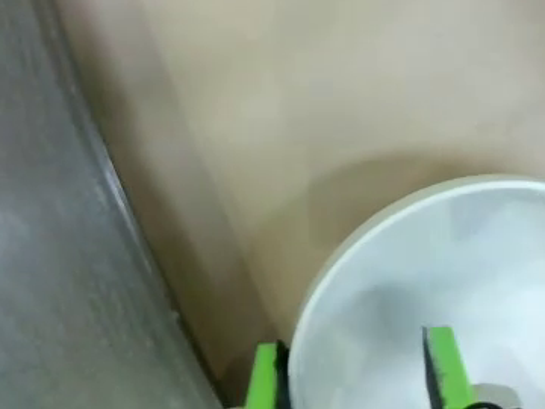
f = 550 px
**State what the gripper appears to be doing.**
It seems to be grasping or releasing a round dish by its rim.

**the depth at the empty white bowl near <515, 284>?**
It's roughly 172 mm from the lens.

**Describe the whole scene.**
A round white dish sits at the lower right, with green and black gripper fingers on either side of its rim. Behind it is a plain beige surface with soft shadows, and a dark grey surface with a straight edge runs down the left side.

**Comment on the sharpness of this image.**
Soft and somewhat blurry.

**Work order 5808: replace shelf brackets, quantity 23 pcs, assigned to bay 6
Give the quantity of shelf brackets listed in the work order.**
The work order lists 23 pcs of shelf brackets.

**Now determine: the spot at <38, 96> or the spot at <62, 367>, which is farther from the camera?**
The spot at <62, 367> is the farther one.

**What depth would a depth sensor at the camera report for the spot at <28, 209>?**
172 mm or so.

**Please estimate how far the spot at <28, 209> lies from the empty white bowl near <515, 284>.**
~165 mm

